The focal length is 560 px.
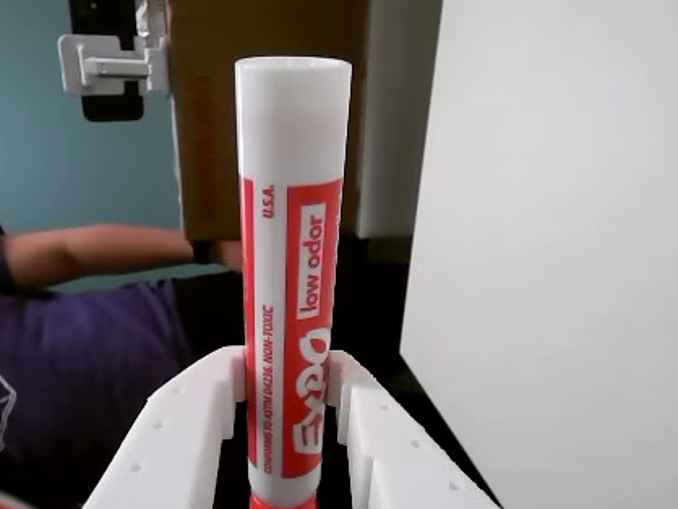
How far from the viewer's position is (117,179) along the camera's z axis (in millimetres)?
2944

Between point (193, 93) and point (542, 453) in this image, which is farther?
point (193, 93)

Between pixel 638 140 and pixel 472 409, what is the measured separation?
10.31 inches

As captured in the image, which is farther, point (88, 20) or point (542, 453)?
point (88, 20)

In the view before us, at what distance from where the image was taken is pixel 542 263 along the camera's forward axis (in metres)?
0.356

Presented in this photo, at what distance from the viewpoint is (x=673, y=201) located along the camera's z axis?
0.257 meters

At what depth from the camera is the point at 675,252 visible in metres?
0.258

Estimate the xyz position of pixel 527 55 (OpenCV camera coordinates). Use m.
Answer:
(0.112, -0.118, 0.358)

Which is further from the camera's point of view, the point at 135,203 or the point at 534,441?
the point at 135,203

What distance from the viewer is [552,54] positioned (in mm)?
333

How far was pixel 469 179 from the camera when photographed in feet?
1.462

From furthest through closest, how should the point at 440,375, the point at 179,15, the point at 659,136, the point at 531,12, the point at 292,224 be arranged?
the point at 179,15, the point at 440,375, the point at 531,12, the point at 659,136, the point at 292,224

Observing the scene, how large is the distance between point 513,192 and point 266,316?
0.293 meters

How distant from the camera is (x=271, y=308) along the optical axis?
12.8 centimetres

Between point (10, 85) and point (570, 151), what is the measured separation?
3.058m

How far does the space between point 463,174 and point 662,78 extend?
0.201 meters

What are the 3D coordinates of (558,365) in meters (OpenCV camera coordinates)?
(0.131, 0.067, 0.347)

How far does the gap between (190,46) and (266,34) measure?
0.320 feet

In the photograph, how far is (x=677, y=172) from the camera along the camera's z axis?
25.4 centimetres

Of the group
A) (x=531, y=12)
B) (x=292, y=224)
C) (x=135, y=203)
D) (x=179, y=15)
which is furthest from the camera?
(x=135, y=203)

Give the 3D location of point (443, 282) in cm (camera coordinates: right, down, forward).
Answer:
(9.1, 2.5, 50.3)

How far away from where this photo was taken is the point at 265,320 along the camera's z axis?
0.129 metres

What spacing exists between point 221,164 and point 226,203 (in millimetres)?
57
